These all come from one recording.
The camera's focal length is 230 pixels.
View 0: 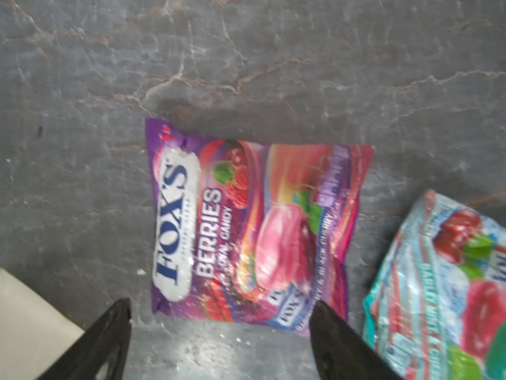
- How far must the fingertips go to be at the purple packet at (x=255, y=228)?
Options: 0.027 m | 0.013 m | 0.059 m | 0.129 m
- 0.059 m
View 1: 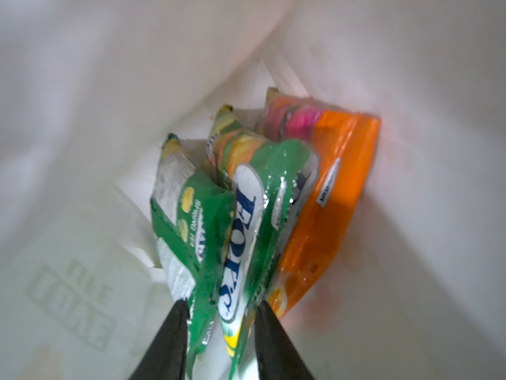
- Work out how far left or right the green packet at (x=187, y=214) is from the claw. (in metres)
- Left by 0.017 m
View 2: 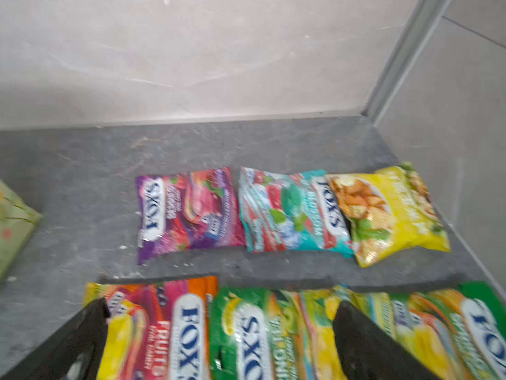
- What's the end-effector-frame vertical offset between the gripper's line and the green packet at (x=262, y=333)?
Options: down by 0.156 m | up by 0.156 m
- down by 0.156 m
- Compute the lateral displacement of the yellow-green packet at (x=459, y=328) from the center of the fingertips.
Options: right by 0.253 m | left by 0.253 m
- right by 0.253 m
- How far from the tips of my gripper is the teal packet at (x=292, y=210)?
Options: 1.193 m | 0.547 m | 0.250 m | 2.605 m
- 0.250 m
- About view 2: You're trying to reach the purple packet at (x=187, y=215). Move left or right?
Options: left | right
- left
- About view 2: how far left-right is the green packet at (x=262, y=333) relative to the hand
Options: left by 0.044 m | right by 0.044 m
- right by 0.044 m
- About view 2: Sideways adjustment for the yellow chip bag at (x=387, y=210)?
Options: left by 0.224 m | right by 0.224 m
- right by 0.224 m
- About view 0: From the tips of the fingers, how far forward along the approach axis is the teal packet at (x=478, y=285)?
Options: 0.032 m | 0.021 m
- 0.032 m
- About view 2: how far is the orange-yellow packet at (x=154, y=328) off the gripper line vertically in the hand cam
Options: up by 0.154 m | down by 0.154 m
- down by 0.154 m
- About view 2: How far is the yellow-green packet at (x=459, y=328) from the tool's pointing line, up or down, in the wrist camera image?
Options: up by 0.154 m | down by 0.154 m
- down by 0.154 m
